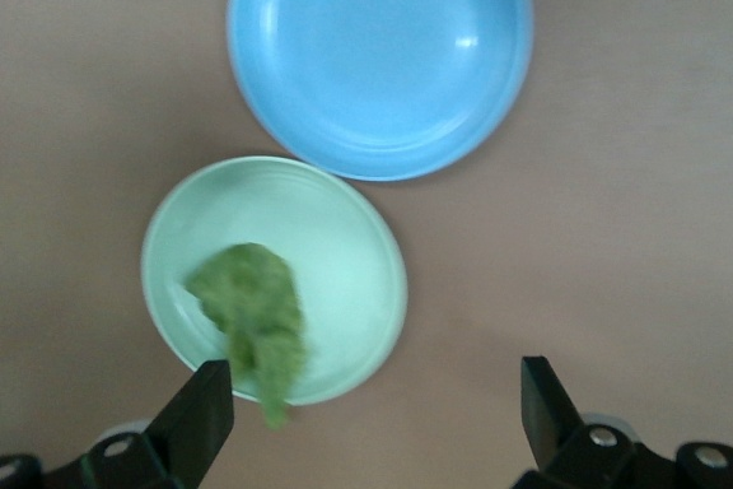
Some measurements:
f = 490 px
quick check: the mint green plate at 350,246 left or right of the tool tip left
Relative to the TCP, is the dark green lettuce at 253,317 off to the right? Write 1 for yes and 0 for no. 0
0.4m forward along the gripper axis — would that still leave it short of the mint green plate at 350,246? Write 1 for yes and 0 for no. 0
Distance from the jaw tips to the dark green lettuce at 253,317 along the approach axis? 0.199m
